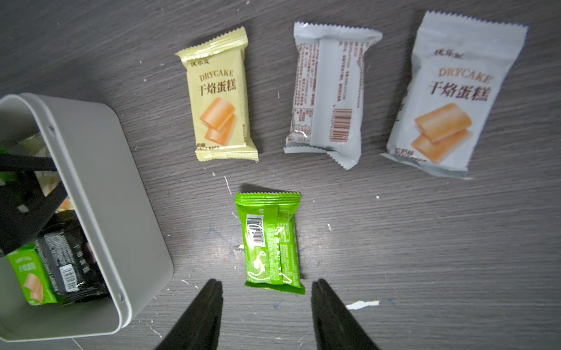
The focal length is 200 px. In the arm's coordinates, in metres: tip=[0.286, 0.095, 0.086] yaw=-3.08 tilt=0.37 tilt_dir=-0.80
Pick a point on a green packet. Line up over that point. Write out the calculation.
Green packet: at (266, 210)
Going straight down, the gripper lands at: (294, 227)
Error right in the picture ≈ -0.024 m
Error up in the picture ≈ 0.011 m
Picture right, in the arm's axes = (cos(yaw), sin(yaw)) = (cos(-3.08), sin(-3.08)) = (-0.998, -0.062)
Picture up, in the arm's axes = (-sin(yaw), cos(yaw)) = (0.062, -0.998)
Move = error right × picture right + error up × picture up = -0.024 × (-0.998, -0.062) + 0.011 × (0.062, -0.998) = (0.025, -0.009) m
Target = tip + move = (0.286, 0.095) + (0.025, -0.009) = (0.311, 0.086) m
Length of the move = √(0.025² + (-0.009)²) = 0.027 m
Lined up to begin with (within 0.02 m)? 0.027 ≥ 0.02, so no
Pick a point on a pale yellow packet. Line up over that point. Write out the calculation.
Pale yellow packet: at (213, 61)
Going straight down, the gripper lands at: (294, 227)
Error right in the picture ≈ -0.062 m
Error up in the picture ≈ 0.118 m
Picture right, in the arm's axes = (cos(yaw), sin(yaw)) = (cos(-3.08), sin(-3.08)) = (-0.998, -0.062)
Picture up, in the arm's axes = (-sin(yaw), cos(yaw)) = (0.062, -0.998)
Move = error right × picture right + error up × picture up = -0.062 × (-0.998, -0.062) + 0.118 × (0.062, -0.998) = (0.069, -0.114) m
Target = tip + move = (0.286, 0.095) + (0.069, -0.114) = (0.355, -0.019) m
Length of the move = √(0.069² + (-0.114)²) = 0.133 m
Lined up to begin with (within 0.02 m)? 0.133 ≥ 0.02, so no
